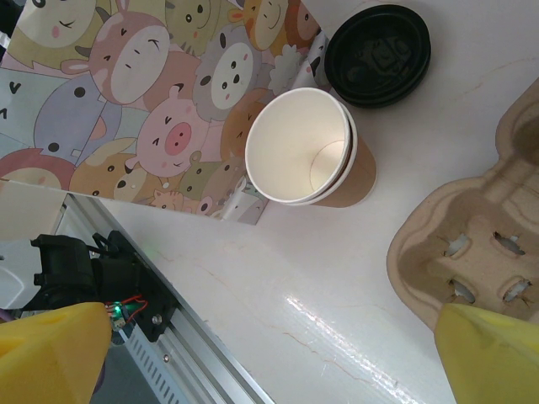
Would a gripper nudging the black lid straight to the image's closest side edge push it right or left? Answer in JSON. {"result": "right"}
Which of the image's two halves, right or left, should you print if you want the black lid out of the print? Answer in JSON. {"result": "left"}
